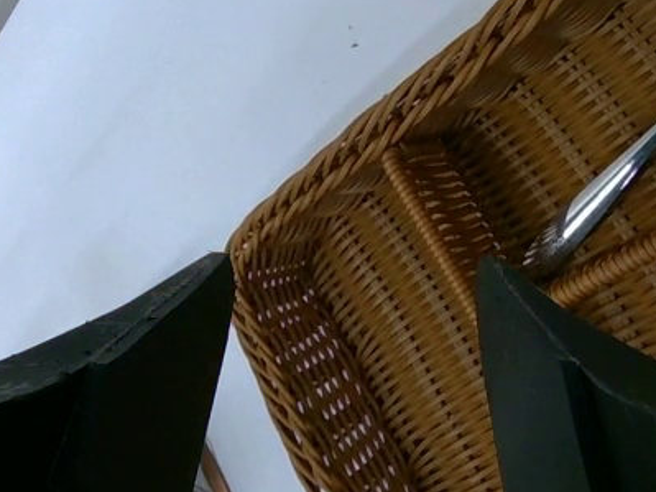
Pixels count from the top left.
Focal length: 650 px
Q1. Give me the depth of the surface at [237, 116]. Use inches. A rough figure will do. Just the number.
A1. 16

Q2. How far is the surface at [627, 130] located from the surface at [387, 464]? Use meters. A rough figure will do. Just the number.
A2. 0.21

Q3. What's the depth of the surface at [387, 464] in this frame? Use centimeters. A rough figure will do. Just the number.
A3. 35

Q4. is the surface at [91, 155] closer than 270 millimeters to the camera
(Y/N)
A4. N

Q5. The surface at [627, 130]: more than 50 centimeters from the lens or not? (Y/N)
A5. N

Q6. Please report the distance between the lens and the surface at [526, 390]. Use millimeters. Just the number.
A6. 96

